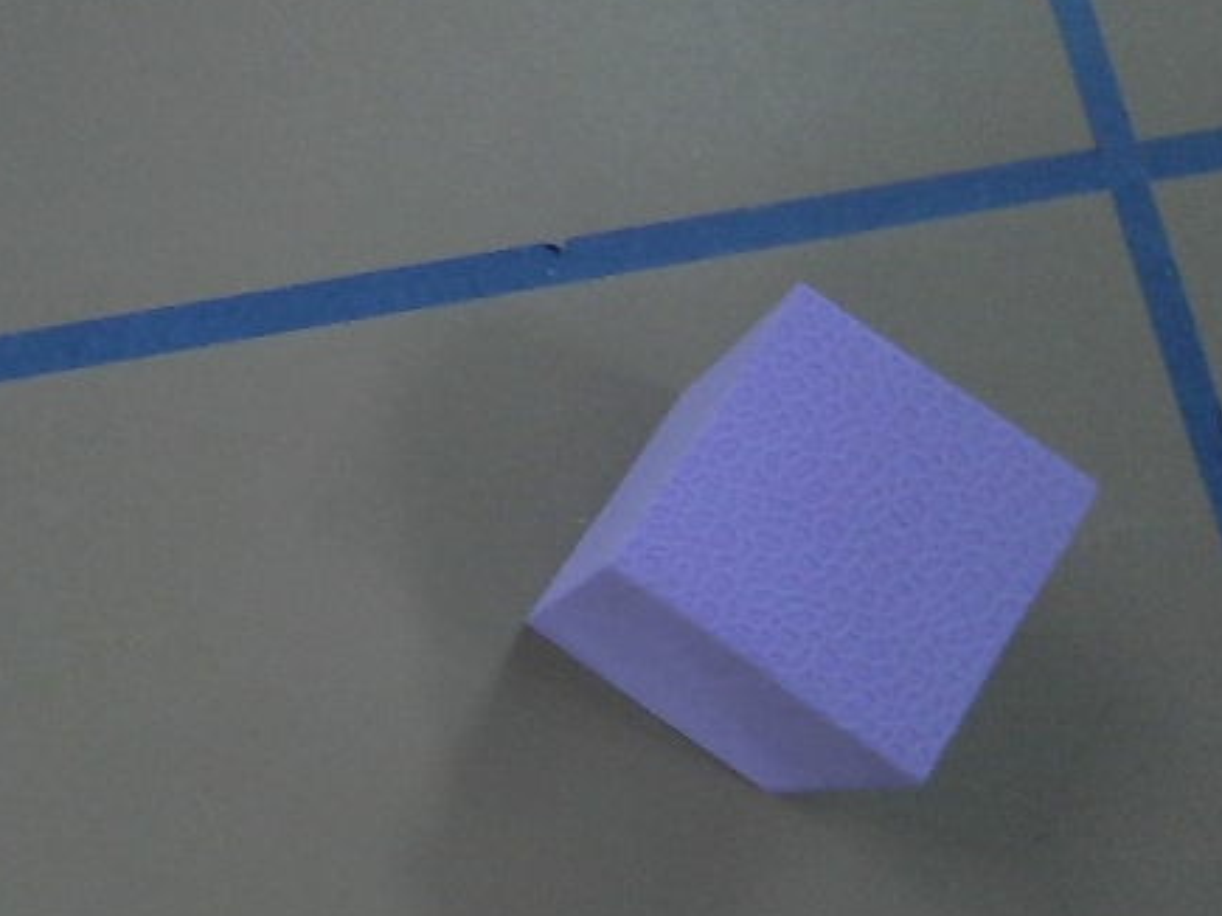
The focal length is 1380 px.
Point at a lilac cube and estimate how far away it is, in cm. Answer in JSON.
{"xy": [821, 554], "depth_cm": 22.9}
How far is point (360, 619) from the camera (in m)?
0.284
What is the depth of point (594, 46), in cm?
31.1
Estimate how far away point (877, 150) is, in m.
0.313
